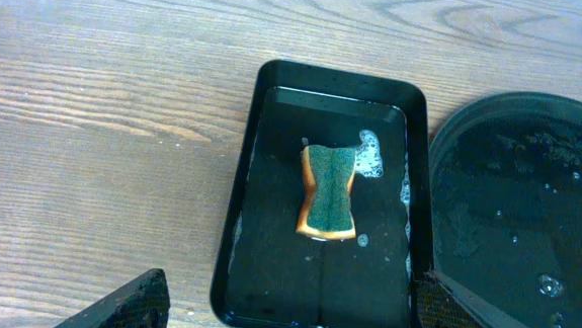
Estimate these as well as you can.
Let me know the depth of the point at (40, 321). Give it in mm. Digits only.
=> 268
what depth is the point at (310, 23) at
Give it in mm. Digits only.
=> 450
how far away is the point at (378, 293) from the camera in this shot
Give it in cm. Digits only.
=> 30.3
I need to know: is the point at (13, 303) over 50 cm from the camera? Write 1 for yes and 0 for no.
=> 0
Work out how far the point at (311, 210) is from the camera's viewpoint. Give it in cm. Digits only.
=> 30.4
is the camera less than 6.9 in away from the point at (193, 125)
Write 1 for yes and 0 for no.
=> 0
